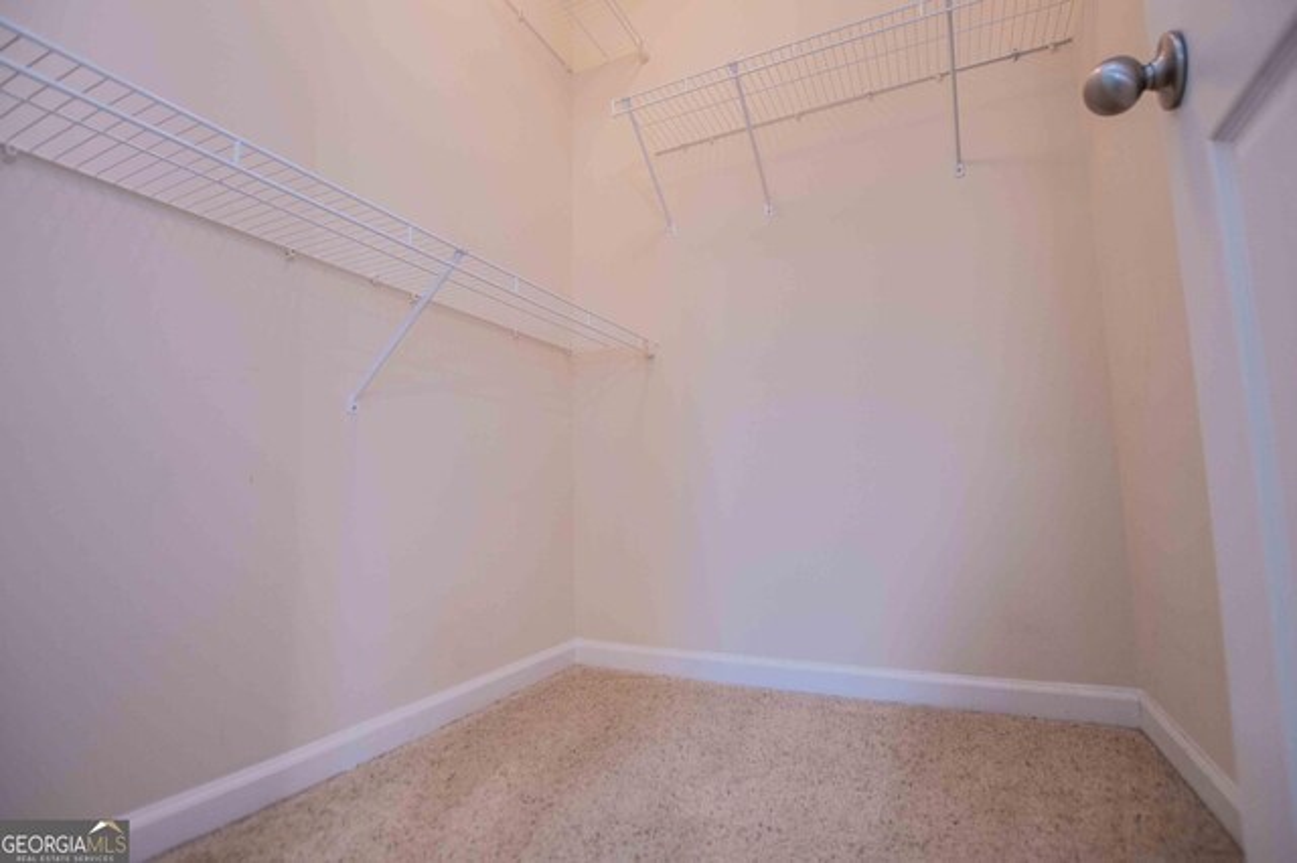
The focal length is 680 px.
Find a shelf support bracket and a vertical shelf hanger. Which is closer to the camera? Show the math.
Shelf support bracket: pixel (404, 331), depth ≈ 127.1 cm
Vertical shelf hanger: pixel (752, 136), depth ≈ 168.2 cm
Compare the depths: 127.1 < 168.2
Closer: shelf support bracket
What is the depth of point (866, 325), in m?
1.614
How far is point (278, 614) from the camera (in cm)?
116.2
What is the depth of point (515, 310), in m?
1.715
